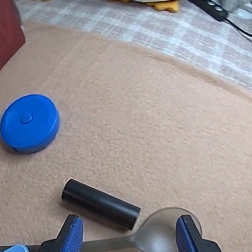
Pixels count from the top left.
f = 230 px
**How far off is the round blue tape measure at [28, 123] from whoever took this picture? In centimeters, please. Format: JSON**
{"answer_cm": 16.7}

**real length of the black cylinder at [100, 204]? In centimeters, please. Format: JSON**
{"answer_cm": 5.2}

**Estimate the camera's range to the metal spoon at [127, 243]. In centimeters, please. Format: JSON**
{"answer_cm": 14.7}

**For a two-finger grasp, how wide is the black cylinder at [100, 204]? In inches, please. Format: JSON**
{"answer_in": 0.6}

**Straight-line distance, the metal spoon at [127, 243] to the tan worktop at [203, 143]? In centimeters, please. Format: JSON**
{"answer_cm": 9.8}

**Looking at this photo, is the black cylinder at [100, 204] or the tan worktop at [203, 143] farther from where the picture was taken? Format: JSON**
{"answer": "tan worktop"}

